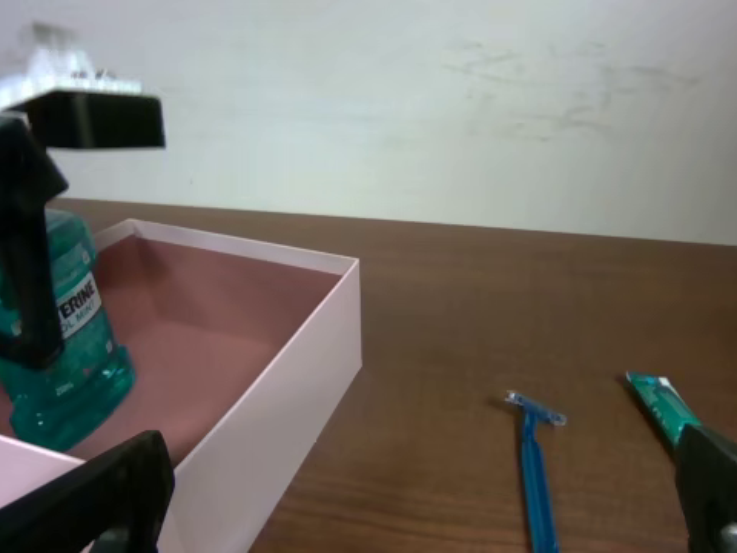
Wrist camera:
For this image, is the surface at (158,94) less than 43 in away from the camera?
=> Yes
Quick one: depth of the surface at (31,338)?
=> 8.9 in
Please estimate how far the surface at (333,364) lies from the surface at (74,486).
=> 10.1 in
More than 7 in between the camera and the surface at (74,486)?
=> No
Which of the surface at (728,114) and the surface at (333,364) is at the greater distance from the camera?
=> The surface at (728,114)
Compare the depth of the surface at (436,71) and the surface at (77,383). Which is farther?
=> The surface at (436,71)
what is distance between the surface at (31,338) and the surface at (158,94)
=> 18.2 in
